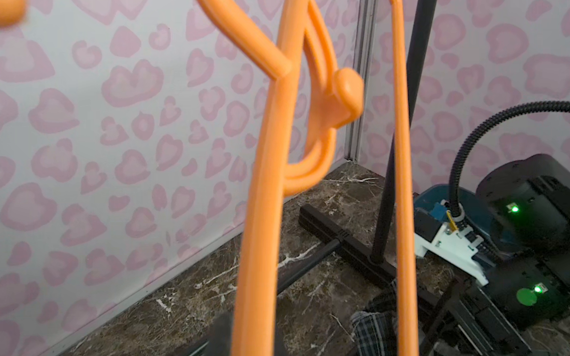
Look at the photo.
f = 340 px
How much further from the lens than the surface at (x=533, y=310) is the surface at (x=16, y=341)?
That's about 17.4 cm.
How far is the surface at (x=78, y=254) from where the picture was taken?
54.2 cm or so.
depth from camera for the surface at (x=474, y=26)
The surface at (x=474, y=26) sits about 71.2 cm away.
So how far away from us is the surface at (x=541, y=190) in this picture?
Looks like 33.0 cm.
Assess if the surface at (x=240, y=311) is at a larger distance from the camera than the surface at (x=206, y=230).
No.
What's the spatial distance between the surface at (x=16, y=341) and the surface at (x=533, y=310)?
approx 69.2 cm
